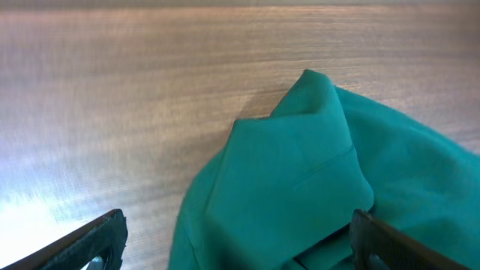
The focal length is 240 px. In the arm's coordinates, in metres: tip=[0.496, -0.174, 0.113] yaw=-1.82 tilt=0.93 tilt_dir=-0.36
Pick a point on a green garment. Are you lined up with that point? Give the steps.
Green garment: at (317, 161)
Spot straight below the gripper: (223, 234)
Offset right in the image: about 0.060 m
Offset up in the image: about 0.045 m
Image right, in the arm's axes = (cos(yaw), sin(yaw)) = (cos(-1.82), sin(-1.82)) = (-0.247, -0.969)
Image up, in the arm's axes = (-sin(yaw), cos(yaw)) = (0.969, -0.247)
Move = offset right * image right + offset up * image up = 0.060 * (-0.247, -0.969) + 0.045 * (0.969, -0.247) = (0.029, -0.069) m
Target = tip + move = (0.496, -0.174) + (0.029, -0.069) = (0.525, -0.243) m
Distance to move = sqrt(0.029^2 + (-0.069)^2) = 0.075 m
Lined up (within 0.02 m)? 0.075 >= 0.02, so no
